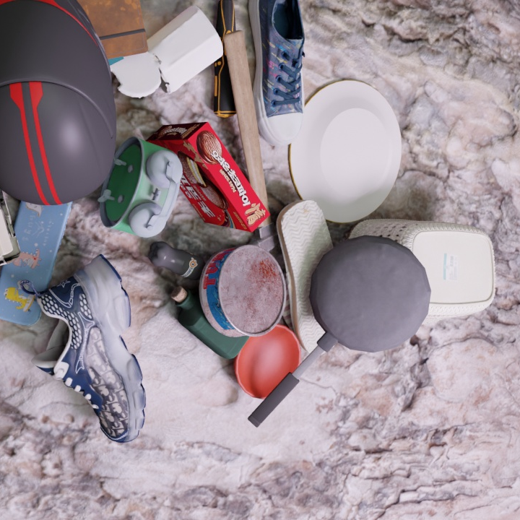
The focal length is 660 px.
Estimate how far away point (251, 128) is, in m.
0.94
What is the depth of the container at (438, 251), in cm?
109.9
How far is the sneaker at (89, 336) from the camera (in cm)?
87.8
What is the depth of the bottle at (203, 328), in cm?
97.7
